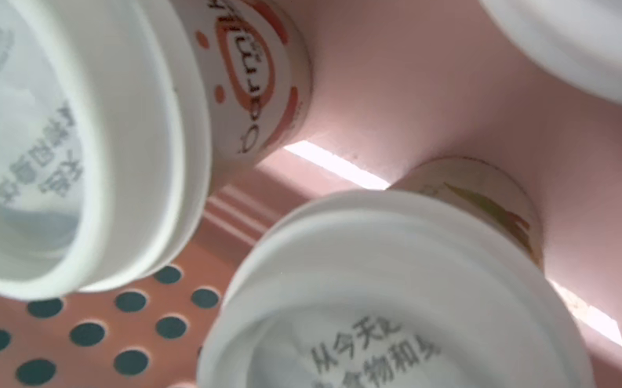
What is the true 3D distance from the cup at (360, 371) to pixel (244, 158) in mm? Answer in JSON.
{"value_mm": 65}
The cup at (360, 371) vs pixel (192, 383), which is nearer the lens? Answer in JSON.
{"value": "cup at (360, 371)"}
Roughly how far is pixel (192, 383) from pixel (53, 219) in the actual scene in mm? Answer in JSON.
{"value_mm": 63}
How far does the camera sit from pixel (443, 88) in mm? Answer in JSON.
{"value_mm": 146}
